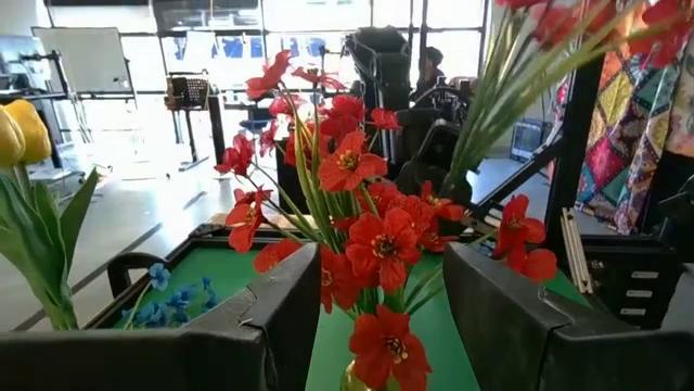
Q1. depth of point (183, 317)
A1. Approx. 47.6 centimetres.

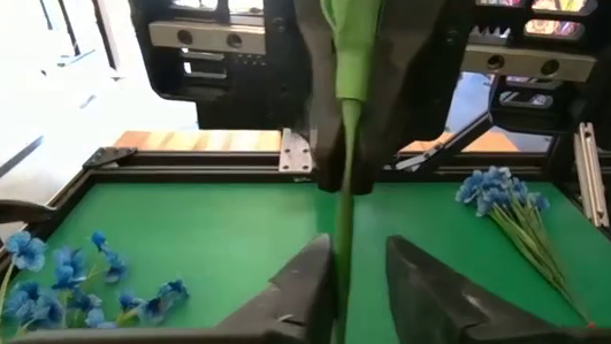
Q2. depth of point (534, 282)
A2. Approx. 40.2 centimetres.

